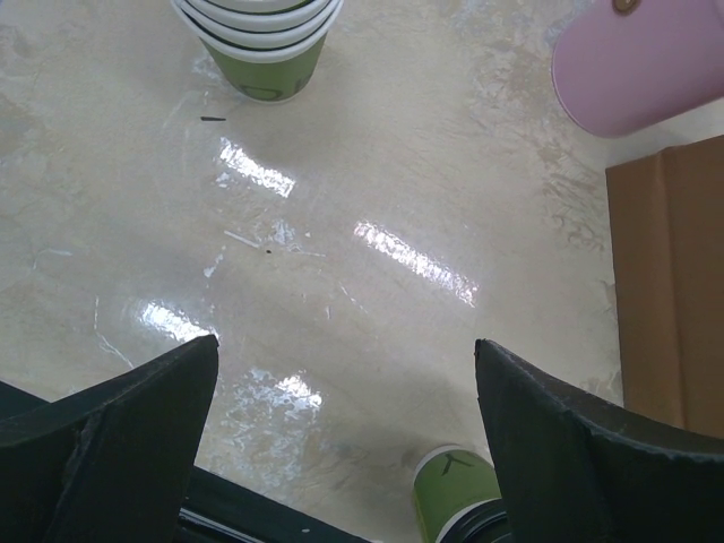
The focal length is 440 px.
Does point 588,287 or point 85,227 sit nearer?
point 85,227

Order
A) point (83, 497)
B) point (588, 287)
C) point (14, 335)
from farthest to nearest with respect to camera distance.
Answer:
1. point (588, 287)
2. point (14, 335)
3. point (83, 497)

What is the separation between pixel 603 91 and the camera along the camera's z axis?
1.016ft

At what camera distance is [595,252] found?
36.0 centimetres

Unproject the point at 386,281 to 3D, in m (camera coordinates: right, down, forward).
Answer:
(0.013, 0.005, 0.333)

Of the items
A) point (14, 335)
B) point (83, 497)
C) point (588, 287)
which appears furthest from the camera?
point (588, 287)

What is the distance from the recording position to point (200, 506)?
321 millimetres

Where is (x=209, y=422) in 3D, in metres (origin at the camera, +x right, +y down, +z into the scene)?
(-0.115, 0.106, 0.316)

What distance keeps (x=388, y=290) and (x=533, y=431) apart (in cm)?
23.9

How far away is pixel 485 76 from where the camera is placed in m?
0.340

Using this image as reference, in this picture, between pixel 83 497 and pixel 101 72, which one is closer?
pixel 83 497

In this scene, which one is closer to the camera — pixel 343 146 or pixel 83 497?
pixel 83 497

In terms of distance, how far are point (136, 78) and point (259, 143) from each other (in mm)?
92

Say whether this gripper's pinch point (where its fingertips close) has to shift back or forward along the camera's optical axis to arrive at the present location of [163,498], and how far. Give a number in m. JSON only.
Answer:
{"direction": "back", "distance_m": 0.041}

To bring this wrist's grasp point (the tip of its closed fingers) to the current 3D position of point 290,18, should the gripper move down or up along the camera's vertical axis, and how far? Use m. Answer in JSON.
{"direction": "up", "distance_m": 0.134}

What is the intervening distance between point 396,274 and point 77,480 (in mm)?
270

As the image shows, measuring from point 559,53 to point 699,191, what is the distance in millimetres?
148

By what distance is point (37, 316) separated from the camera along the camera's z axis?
29.5cm

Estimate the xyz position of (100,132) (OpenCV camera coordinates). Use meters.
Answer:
(-0.183, -0.097, 0.297)

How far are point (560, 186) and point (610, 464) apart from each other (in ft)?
1.068

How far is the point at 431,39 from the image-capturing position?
0.332m

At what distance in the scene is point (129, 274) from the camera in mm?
303

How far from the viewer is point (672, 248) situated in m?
0.303

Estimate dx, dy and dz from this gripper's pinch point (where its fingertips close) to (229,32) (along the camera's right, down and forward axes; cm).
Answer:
(-5.5, -13.3, 4.8)

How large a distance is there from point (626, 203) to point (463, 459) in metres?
0.233

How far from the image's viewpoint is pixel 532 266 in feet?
1.154

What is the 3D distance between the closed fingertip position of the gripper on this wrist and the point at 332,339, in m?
0.182
